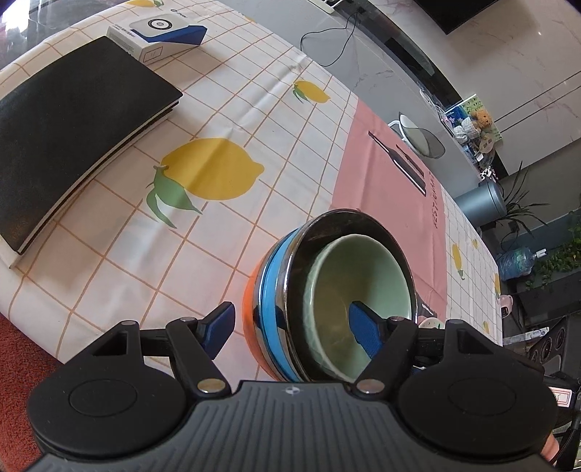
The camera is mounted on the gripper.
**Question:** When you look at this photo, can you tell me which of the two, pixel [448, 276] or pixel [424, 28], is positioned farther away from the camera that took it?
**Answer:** pixel [424, 28]

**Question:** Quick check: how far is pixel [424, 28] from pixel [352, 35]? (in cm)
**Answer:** 48.0cm

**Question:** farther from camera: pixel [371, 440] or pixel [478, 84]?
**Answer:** pixel [478, 84]

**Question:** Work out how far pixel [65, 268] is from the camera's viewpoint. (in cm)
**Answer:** 14.4cm

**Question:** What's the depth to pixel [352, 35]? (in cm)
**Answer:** 105.7cm

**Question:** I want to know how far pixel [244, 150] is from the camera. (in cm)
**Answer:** 27.3cm

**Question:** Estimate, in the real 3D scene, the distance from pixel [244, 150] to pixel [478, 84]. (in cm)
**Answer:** 174.7cm

